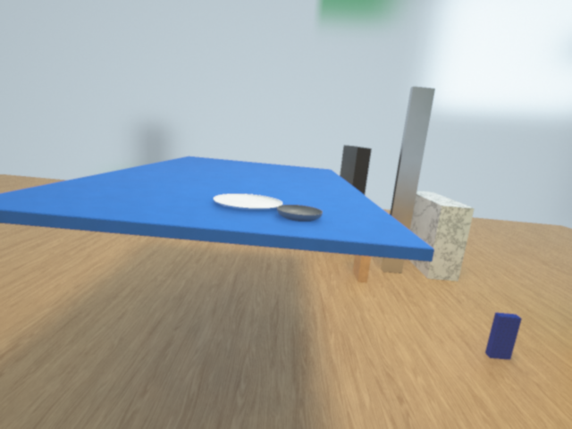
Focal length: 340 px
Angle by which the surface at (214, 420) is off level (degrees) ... 0
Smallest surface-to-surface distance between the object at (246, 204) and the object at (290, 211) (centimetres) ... 1.8
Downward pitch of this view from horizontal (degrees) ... 13
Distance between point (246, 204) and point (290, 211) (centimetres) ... 13.8
